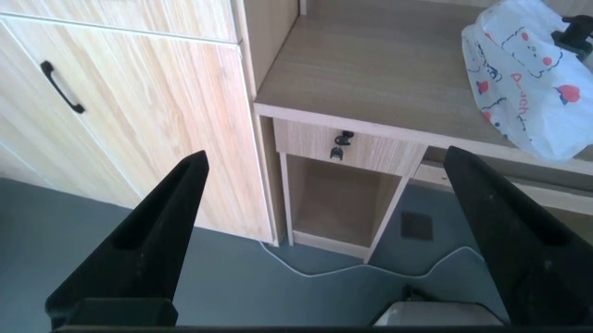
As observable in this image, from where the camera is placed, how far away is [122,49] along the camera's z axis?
49.3 cm

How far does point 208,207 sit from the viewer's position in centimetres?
88.0

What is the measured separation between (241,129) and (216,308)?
653 millimetres

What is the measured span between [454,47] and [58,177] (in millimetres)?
1226

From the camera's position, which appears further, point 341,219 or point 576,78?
point 341,219

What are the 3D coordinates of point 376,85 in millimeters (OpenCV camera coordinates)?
(148, -160, 554)

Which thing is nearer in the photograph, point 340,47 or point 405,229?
point 340,47

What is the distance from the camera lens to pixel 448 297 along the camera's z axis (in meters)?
0.969

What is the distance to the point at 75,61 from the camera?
1.772 ft

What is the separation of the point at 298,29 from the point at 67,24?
0.427m

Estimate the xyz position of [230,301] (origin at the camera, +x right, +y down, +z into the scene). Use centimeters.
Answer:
(-21.2, 41.5, 96.5)

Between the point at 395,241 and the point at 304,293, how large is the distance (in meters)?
0.375

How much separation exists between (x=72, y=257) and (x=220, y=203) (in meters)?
0.646

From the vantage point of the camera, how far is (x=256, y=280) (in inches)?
39.54

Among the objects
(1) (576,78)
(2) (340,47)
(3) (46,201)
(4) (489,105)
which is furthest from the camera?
(3) (46,201)

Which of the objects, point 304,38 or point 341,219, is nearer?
point 304,38

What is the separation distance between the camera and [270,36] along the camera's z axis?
21.26 inches

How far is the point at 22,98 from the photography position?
2.240 feet

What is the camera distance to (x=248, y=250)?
1.070 m

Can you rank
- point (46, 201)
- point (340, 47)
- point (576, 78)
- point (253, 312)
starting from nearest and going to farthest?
point (576, 78) < point (340, 47) < point (253, 312) < point (46, 201)

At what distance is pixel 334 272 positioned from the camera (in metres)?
1.020

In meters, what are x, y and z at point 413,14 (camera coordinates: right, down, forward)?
(0.280, -0.377, 0.711)

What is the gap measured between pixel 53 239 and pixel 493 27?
1.429 meters
